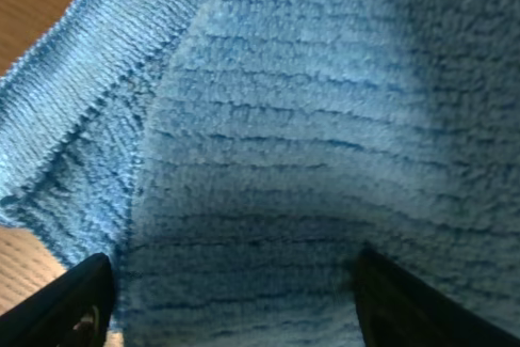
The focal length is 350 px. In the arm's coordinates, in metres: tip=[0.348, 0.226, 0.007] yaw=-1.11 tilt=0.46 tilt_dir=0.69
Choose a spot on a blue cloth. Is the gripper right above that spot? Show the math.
Blue cloth: at (259, 115)
Spot straight below the gripper: (226, 280)
Offset right in the image ~ 0.009 m
Offset up in the image ~ 0.045 m
Image right, in the arm's axes = (cos(yaw), sin(yaw)) = (cos(-1.11), sin(-1.11)) = (0.445, -0.896)
Image up, in the arm's axes = (-sin(yaw), cos(yaw)) = (0.896, 0.445)
Move = offset right * image right + offset up * image up = 0.009 * (0.445, -0.896) + 0.045 * (0.896, 0.445) = (0.044, 0.012) m
Goal = tip + move = (0.348, 0.226) + (0.044, 0.012) = (0.392, 0.238) m
Length of the move = sqrt(0.044**2 + 0.012**2) = 0.046 m
Lined up (within 0.02 m)? 0.046 >= 0.02, so no
